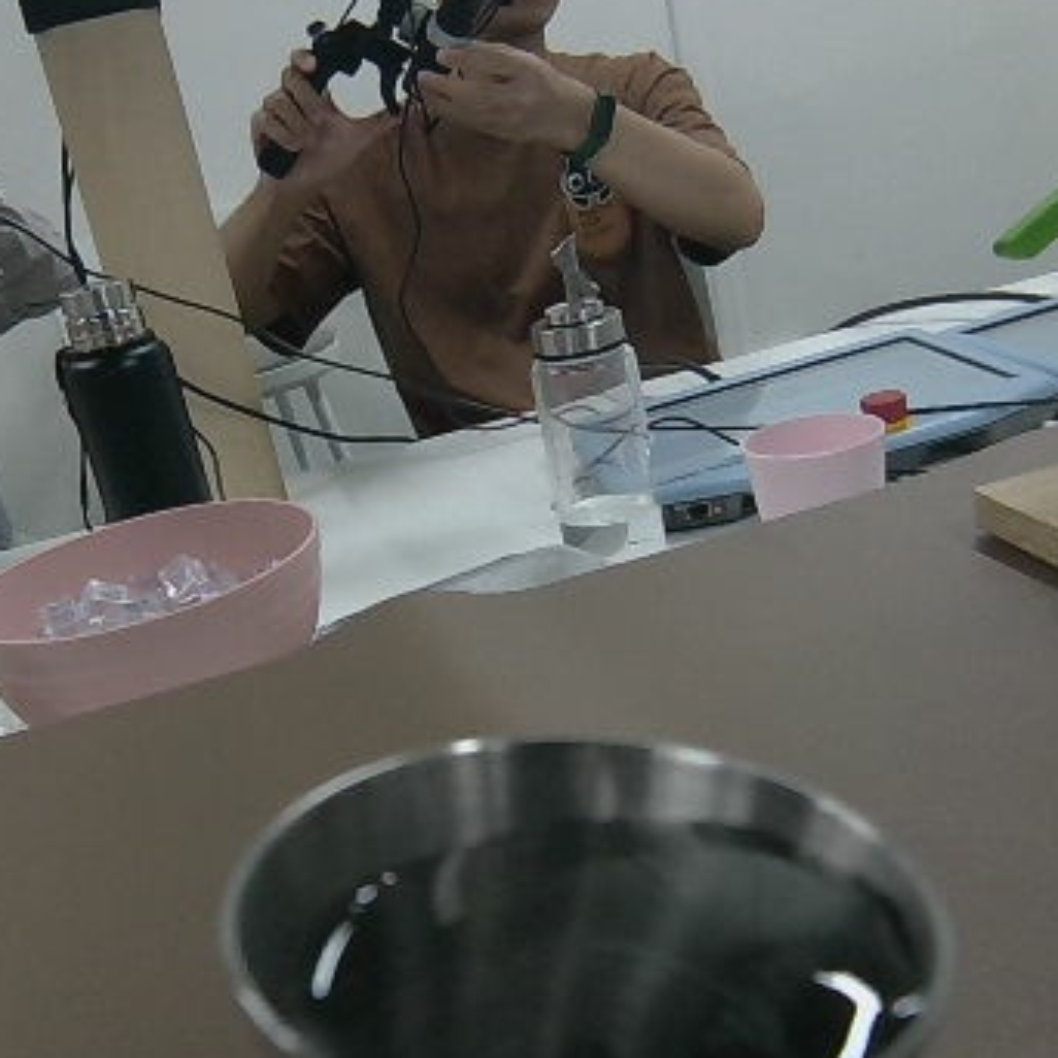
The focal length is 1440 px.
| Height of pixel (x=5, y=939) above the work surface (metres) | 0.000 |
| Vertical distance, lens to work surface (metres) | 0.218 |
